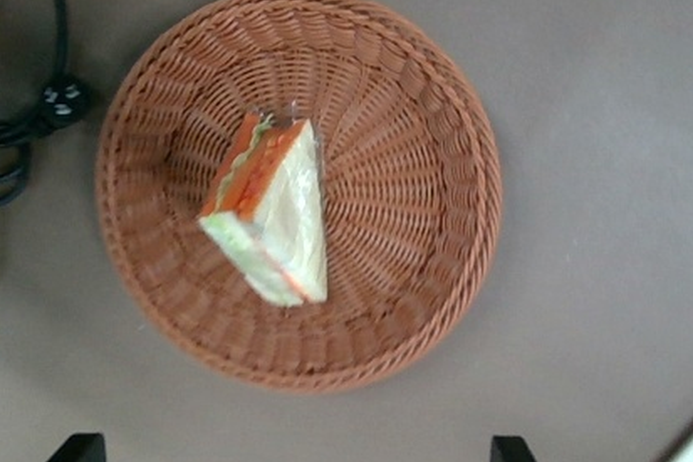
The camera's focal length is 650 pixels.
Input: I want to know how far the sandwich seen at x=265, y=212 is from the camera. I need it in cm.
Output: 39.5 centimeters.
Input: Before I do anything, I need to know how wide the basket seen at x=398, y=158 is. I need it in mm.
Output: 289 millimeters.
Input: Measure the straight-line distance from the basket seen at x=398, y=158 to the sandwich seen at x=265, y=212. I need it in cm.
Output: 13.5 centimeters.
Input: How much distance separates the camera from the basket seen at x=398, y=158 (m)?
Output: 0.489 meters.
